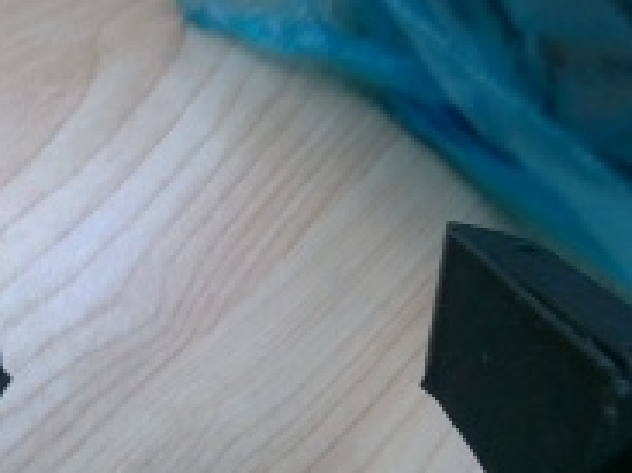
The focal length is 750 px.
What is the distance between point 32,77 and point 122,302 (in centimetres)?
7.5

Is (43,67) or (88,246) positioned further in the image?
(43,67)

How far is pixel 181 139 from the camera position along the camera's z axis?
19.2cm

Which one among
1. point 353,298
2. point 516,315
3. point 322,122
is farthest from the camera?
point 322,122

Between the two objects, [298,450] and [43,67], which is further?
[43,67]

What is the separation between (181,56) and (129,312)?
0.292ft

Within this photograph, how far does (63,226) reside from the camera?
6.47 inches

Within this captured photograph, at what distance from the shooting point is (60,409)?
13.8 cm

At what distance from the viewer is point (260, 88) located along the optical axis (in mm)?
214

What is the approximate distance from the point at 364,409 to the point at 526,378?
0.074 meters

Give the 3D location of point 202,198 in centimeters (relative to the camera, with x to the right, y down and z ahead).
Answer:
(-2.8, -0.9, 18.2)

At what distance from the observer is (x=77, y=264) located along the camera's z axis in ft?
0.523

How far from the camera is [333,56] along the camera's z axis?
0.705ft

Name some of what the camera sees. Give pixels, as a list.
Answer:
- crinkled blue plastic bag (602, 63)

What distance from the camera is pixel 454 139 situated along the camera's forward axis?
205 millimetres

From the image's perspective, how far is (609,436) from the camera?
77 millimetres

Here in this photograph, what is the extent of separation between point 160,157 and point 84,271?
0.133 feet

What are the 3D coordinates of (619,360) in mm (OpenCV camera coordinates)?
(28, 12, 77)
